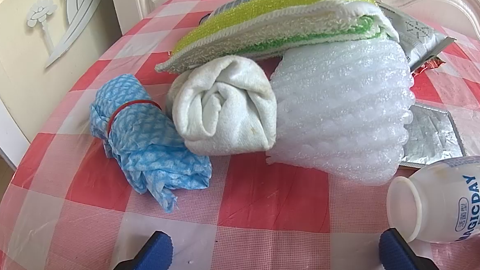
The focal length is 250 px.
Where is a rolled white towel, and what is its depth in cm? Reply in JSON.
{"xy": [227, 105], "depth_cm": 8.2}
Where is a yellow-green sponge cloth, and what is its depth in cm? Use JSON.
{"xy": [276, 14], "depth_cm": 8.9}
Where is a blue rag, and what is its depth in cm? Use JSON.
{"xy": [145, 138], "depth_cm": 10.2}
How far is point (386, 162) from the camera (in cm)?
9.8
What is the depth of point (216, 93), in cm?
8.0
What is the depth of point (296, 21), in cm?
8.7
